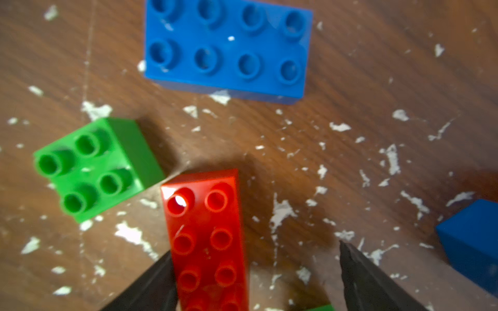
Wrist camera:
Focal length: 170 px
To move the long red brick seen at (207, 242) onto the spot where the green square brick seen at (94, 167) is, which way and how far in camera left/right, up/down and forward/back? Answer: left by 4.4 centimeters; up by 3.0 centimeters; back by 0.5 centimeters
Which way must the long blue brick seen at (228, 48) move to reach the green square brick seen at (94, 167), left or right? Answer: left
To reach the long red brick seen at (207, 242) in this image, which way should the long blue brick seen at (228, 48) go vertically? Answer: down
